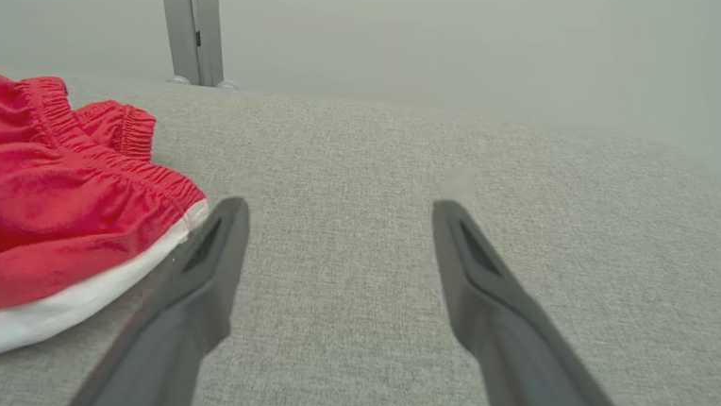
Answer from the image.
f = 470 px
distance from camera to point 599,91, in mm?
~713 mm
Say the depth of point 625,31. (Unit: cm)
~65.7 cm
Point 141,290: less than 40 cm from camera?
yes
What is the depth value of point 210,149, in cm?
~30.0 cm
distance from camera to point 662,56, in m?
~0.678 m
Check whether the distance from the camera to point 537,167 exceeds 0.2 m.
yes
